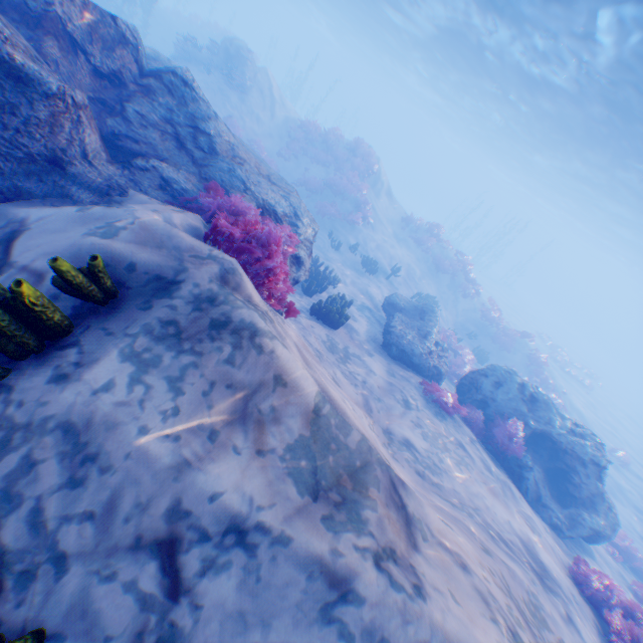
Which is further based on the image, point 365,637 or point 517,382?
point 517,382

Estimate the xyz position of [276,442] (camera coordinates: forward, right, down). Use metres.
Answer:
(3.08, -0.43, 1.16)

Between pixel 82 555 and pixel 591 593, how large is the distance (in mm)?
8908

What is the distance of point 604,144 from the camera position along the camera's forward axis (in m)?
20.1

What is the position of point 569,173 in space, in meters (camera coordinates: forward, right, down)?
(30.12, 23.21, -13.89)

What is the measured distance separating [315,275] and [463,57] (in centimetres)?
2314

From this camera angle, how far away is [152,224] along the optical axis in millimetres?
3984

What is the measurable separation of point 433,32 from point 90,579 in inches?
1282

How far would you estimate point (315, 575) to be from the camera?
2.48 metres

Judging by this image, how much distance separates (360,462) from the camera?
11.4ft

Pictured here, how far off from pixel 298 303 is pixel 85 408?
7904 mm

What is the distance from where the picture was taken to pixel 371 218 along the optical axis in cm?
2169

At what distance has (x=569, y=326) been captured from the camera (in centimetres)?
6619

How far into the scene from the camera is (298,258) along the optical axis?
27.2 feet

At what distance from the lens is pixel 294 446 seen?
313cm

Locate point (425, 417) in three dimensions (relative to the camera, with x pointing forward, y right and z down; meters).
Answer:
(8.18, 2.65, 2.44)

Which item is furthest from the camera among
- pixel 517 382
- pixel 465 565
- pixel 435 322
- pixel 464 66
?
pixel 464 66

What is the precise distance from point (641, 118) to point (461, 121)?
3197 cm

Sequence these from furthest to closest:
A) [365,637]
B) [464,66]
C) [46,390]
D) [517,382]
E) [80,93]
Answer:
[464,66], [517,382], [80,93], [46,390], [365,637]

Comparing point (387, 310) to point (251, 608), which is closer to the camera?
point (251, 608)

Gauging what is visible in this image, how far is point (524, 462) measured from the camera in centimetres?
923

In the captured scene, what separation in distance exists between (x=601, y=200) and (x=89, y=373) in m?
41.7

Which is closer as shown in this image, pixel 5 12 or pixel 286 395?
pixel 286 395
